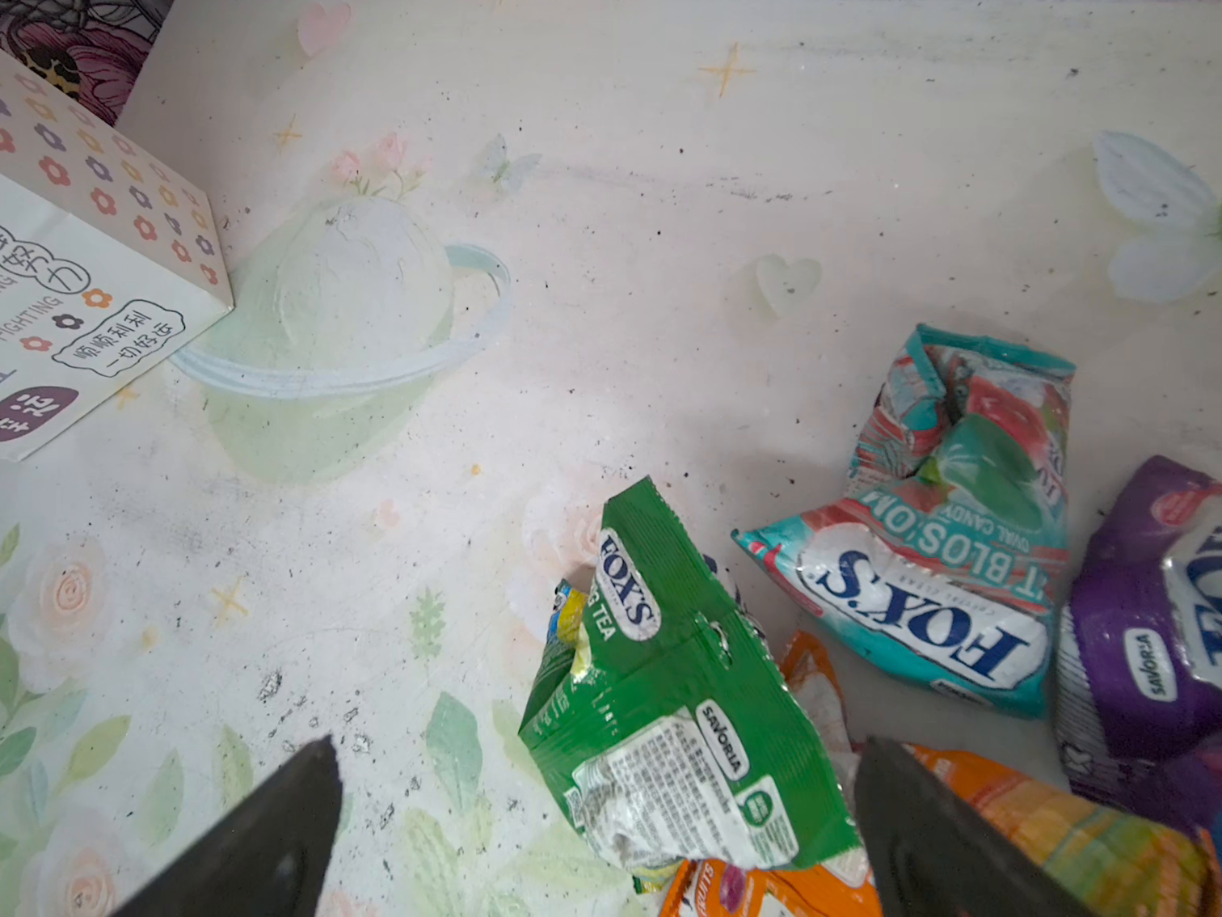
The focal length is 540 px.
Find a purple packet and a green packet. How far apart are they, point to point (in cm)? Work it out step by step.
Purple packet: pixel (1198, 615), depth ≈ 17.8 cm
Green packet: pixel (670, 737), depth ≈ 16.7 cm
Gap in the image plane ≈ 17.8 cm
Depth gap = 17.8 - 16.7 = 1.1 cm
Total distance = sqrt(gap in the image plane^2 + depth gap^2) = sqrt(17.8^2 + 1.1^2) = 17.8 cm
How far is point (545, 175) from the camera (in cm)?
34.4
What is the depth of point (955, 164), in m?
0.278
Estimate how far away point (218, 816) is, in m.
0.307
